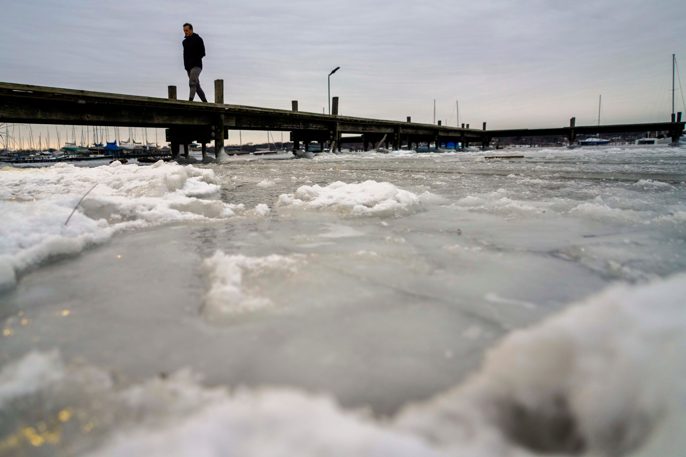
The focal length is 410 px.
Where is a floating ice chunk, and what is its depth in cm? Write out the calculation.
Pixel: (353, 198)
Edge pixels: (279, 197), (419, 199)
Span in pixels = √((419 − 279)² + (199 − 197)²) = 140 px
True span ≈ 122.2 cm
Distance from the camera = focal length × true span ÷ span in pixels = 410 × 122.2 ÷ 140 = 357.9 cm
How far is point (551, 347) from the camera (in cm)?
170.3
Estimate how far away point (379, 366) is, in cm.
178.2
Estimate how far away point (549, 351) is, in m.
1.698
